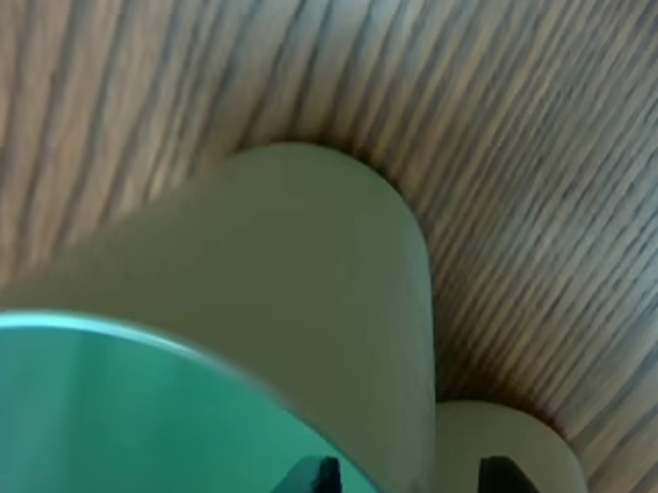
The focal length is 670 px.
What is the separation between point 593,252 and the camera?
142mm

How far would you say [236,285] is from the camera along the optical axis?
0.088 m

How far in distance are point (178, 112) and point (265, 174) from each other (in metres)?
0.035

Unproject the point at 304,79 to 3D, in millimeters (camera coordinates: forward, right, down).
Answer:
(140, -5, -35)

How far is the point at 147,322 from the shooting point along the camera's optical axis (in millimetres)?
75

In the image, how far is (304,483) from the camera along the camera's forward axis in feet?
0.273

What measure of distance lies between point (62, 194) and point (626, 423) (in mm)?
150

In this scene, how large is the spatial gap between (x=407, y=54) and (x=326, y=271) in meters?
0.054

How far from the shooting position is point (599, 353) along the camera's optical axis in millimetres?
153

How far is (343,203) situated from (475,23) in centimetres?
4.3

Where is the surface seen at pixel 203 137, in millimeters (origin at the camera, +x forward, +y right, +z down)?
(153, -27, -24)

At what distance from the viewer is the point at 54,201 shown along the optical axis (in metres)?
0.171

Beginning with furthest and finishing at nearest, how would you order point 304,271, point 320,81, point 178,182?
point 178,182
point 320,81
point 304,271

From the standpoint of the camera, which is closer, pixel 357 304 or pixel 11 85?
pixel 357 304

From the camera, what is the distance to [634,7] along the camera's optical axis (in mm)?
118

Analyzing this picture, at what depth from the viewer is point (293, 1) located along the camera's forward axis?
13.3 centimetres

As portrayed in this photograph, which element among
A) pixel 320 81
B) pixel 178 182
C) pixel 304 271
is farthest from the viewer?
pixel 178 182

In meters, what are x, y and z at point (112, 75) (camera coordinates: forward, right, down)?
(0.151, -0.047, -0.037)

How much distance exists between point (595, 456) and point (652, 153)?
3.29 inches

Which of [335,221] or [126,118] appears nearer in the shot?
[335,221]

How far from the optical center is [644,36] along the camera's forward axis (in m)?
0.119

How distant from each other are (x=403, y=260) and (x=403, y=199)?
24 millimetres

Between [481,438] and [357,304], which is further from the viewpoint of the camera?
[481,438]
